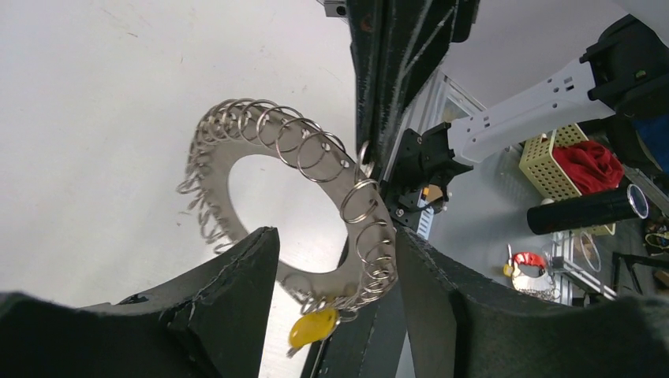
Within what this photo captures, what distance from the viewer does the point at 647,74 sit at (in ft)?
1.068

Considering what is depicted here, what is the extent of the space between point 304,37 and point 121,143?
0.362m

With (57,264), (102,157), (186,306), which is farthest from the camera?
(102,157)

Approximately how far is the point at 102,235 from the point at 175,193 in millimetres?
94

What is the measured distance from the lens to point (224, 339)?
83 mm

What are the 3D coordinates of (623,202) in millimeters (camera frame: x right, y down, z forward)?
(553, 21, 657)

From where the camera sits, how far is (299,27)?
0.625 meters

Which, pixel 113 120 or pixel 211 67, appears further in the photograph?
pixel 211 67

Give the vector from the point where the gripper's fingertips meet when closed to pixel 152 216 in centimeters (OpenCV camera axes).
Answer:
(-23.3, 1.3, 28.0)

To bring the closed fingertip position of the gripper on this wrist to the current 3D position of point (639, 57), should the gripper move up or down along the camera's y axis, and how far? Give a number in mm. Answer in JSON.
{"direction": "up", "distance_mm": 148}

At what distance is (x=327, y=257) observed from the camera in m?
0.530

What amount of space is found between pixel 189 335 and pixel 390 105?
110 millimetres

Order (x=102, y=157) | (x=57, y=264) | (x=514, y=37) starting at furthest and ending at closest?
1. (x=514, y=37)
2. (x=102, y=157)
3. (x=57, y=264)

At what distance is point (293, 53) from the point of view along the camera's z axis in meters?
0.601

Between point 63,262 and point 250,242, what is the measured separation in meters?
0.381

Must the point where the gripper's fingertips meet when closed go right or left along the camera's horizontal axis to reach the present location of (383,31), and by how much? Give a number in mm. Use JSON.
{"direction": "right", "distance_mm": 19}

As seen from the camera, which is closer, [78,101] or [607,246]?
[78,101]

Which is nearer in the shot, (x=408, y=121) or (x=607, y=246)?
(x=408, y=121)

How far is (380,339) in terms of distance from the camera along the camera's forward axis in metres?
0.538

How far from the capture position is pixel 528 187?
0.846 m

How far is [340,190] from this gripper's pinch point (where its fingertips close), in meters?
0.020

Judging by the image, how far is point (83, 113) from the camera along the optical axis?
0.423m

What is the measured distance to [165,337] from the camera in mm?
55

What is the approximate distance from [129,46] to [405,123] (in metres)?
0.486

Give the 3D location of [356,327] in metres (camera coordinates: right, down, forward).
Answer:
(0.026, 0.209, 0.525)

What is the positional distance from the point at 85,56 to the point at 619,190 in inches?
36.82

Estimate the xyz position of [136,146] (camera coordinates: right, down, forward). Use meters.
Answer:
(-0.263, -0.059, 0.441)
